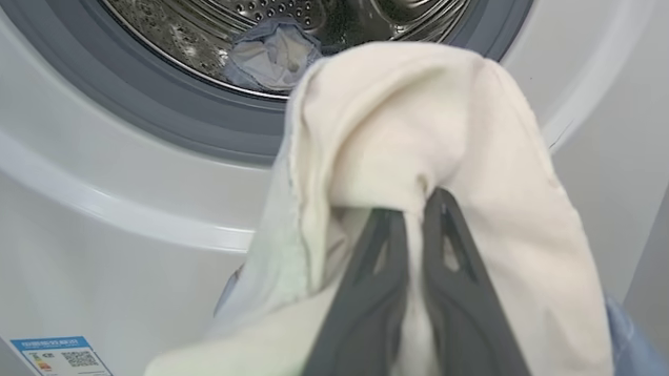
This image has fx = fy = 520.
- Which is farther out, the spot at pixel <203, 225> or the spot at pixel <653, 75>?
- The spot at pixel <203, 225>
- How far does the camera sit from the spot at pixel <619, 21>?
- 308mm
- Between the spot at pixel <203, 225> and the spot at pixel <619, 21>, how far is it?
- 348mm
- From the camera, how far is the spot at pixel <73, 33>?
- 341mm
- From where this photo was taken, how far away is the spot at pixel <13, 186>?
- 392mm
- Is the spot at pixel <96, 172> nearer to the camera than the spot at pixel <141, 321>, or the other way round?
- The spot at pixel <96, 172>
